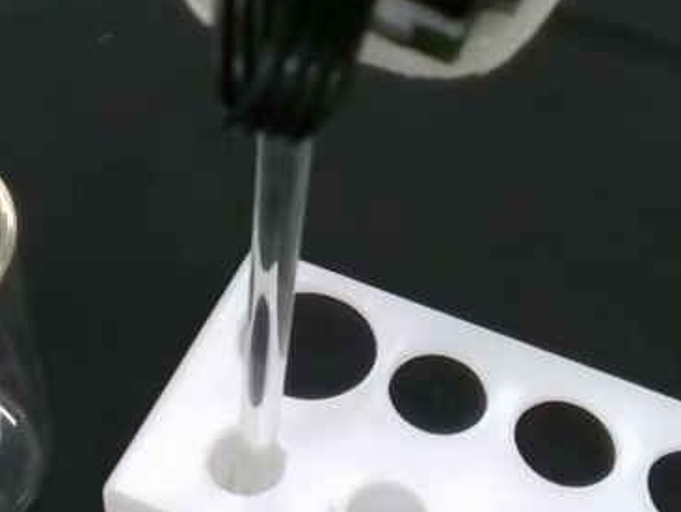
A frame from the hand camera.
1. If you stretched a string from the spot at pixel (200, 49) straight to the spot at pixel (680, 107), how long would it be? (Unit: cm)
I get 18.8 cm.
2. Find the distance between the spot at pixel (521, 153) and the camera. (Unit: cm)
41.6 cm from the camera.
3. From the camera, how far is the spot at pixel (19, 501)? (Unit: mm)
309 mm.
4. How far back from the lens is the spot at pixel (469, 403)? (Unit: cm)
Approximately 25.2 cm.
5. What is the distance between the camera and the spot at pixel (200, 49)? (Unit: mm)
It's roughly 439 mm from the lens.
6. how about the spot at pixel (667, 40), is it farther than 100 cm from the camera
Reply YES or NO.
NO.
